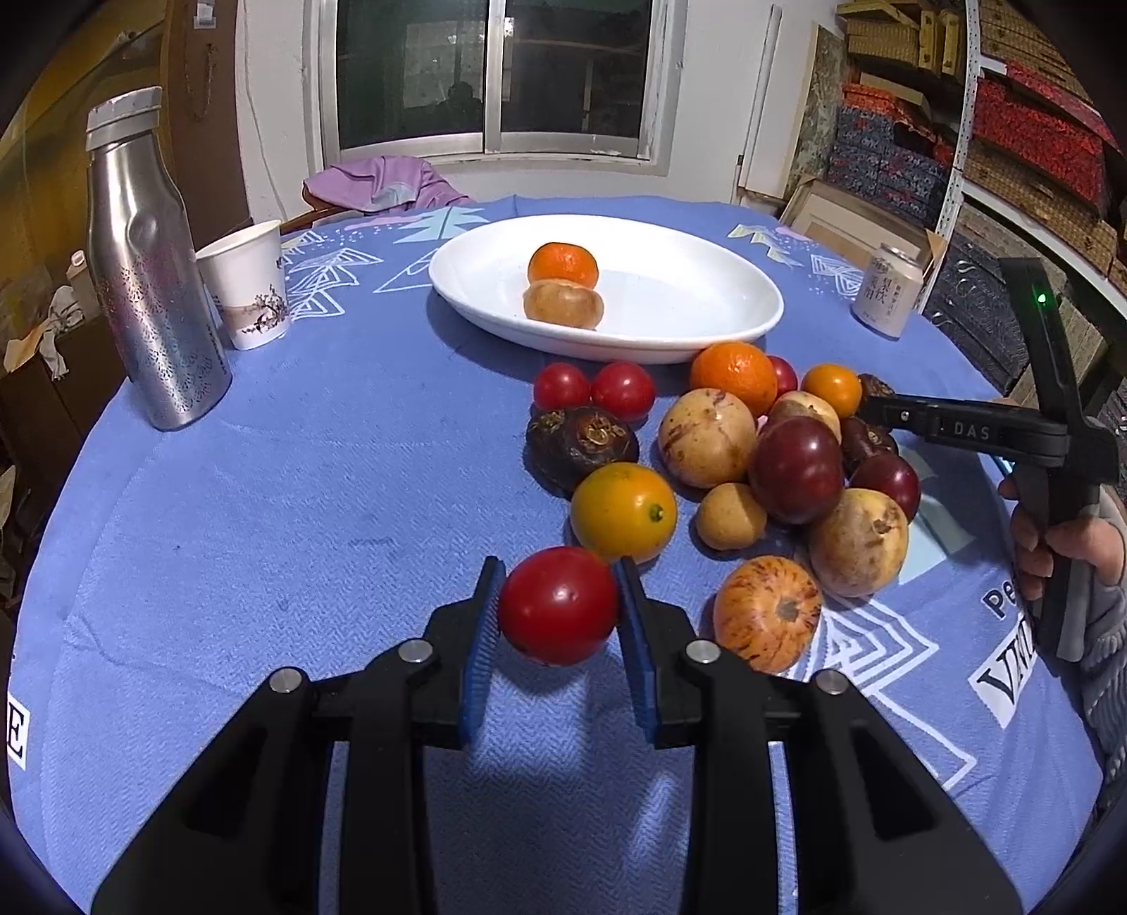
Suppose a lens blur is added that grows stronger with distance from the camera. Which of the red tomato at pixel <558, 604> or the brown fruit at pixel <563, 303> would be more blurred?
the brown fruit
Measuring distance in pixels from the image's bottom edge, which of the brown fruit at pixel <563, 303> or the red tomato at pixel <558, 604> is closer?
the red tomato
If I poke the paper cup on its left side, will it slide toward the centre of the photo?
yes
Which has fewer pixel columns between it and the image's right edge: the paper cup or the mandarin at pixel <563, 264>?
the mandarin
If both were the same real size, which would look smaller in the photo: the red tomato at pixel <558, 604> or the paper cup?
the paper cup
